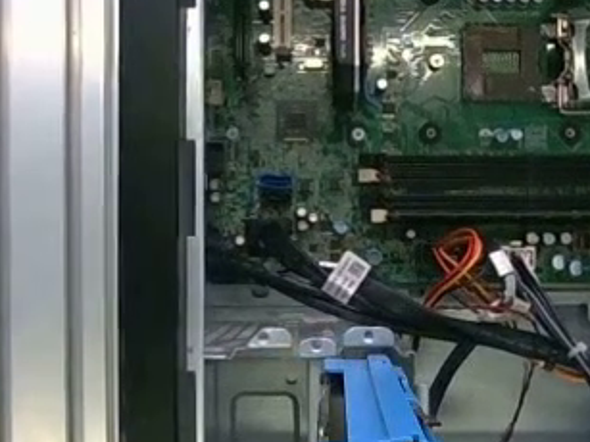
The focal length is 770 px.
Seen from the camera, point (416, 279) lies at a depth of 0.400 meters.
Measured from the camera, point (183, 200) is 0.252 meters away.
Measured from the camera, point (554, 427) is 0.412 meters away.
